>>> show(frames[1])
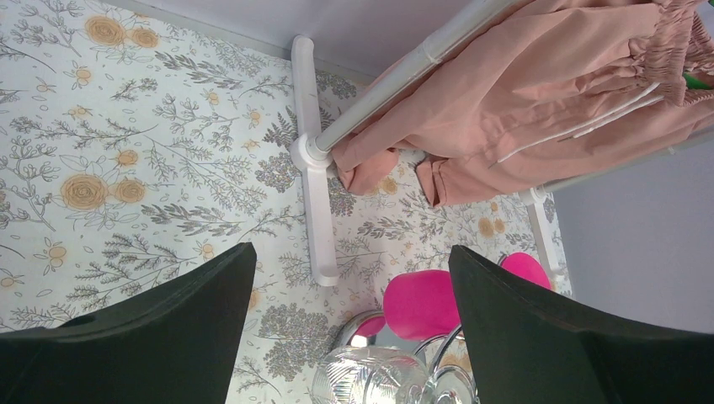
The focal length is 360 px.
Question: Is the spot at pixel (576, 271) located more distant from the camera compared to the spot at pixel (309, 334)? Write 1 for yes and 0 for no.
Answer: 1

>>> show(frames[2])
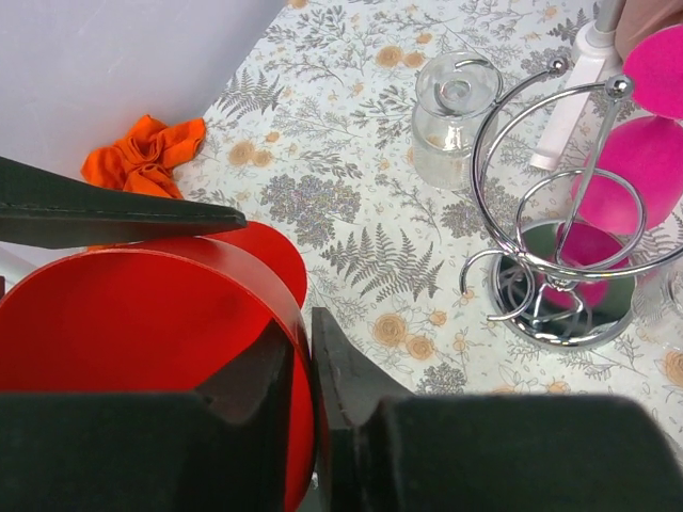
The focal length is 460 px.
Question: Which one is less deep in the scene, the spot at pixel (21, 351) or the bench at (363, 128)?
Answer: the spot at pixel (21, 351)

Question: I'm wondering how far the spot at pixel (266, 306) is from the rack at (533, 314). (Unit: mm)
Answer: 447 millimeters

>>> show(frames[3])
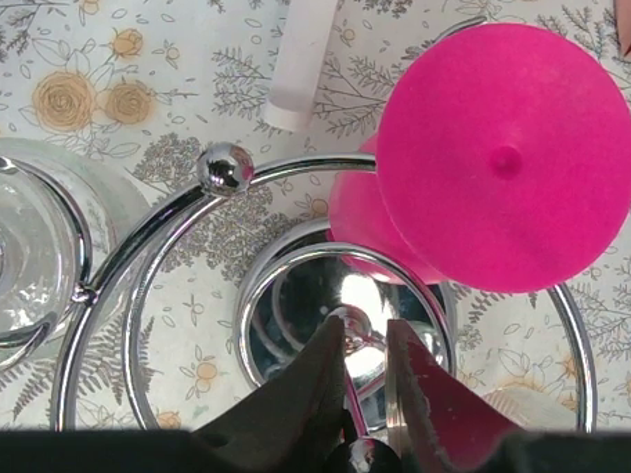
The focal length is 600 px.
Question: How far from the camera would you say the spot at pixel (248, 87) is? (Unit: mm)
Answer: 407 millimeters

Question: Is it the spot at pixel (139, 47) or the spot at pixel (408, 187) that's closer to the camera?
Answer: the spot at pixel (408, 187)

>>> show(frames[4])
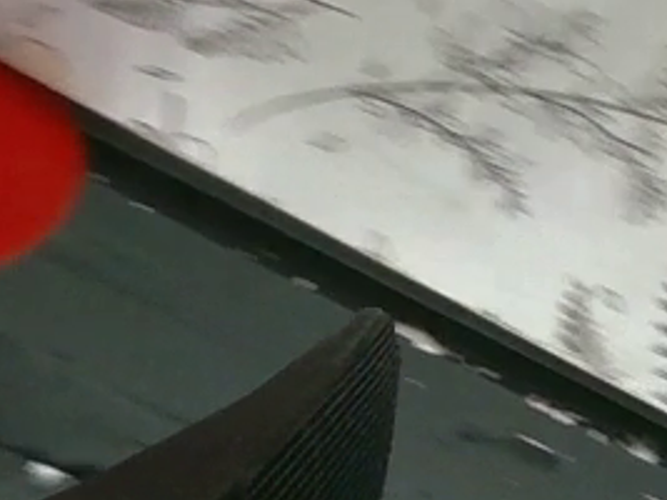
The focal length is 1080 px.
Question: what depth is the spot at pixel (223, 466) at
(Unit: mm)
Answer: 96 millimeters

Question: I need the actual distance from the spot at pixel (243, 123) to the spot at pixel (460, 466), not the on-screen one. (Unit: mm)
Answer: 79 millimeters

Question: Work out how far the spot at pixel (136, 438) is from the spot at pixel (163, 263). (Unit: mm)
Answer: 38 millimeters

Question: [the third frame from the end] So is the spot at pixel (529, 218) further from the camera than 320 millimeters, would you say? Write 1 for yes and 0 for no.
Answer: 1

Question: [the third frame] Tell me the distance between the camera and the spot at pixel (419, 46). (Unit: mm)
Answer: 408 millimeters

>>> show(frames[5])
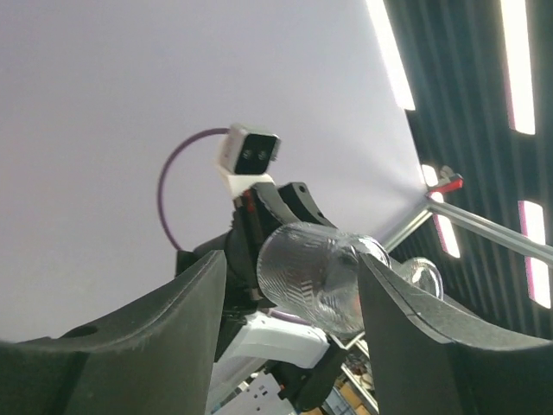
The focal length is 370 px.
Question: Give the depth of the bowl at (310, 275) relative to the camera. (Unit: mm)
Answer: 250 millimeters

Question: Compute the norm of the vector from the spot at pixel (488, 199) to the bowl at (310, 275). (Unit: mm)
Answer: 3870 millimeters

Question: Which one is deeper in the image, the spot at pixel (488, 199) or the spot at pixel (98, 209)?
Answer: the spot at pixel (488, 199)

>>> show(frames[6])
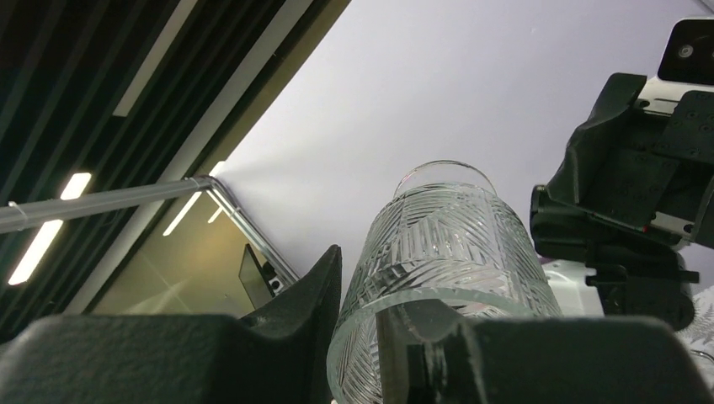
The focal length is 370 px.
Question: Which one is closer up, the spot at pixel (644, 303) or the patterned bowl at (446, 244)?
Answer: the patterned bowl at (446, 244)

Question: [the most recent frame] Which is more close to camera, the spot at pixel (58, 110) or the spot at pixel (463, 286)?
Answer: the spot at pixel (463, 286)

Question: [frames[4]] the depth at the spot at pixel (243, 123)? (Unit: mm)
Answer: 191 millimeters

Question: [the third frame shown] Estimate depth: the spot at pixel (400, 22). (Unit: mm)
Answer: 409 millimeters

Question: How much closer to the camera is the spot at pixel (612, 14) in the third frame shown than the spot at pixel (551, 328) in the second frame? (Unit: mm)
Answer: 80 millimeters

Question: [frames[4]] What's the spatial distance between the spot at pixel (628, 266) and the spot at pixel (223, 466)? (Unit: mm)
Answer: 113 millimeters

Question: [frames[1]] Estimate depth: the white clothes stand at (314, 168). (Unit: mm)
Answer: 500 millimeters

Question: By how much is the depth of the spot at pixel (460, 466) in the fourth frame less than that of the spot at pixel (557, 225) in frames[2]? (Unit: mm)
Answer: 310 millimeters

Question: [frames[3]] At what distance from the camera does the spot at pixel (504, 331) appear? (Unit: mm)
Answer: 403 millimeters

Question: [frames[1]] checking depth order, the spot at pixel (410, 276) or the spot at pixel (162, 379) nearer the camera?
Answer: the spot at pixel (162, 379)

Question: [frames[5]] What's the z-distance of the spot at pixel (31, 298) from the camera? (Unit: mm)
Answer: 679 millimeters

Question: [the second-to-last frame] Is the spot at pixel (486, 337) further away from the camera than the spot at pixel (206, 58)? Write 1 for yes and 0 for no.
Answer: 0

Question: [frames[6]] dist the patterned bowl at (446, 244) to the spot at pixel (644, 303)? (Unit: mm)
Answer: 317 millimeters

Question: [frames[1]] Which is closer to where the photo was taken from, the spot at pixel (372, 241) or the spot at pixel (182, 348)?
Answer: the spot at pixel (182, 348)

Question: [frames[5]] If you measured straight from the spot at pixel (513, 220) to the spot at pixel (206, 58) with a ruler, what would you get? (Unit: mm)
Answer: 3659 millimeters

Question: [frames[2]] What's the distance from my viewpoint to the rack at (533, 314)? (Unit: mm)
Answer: 498 millimeters

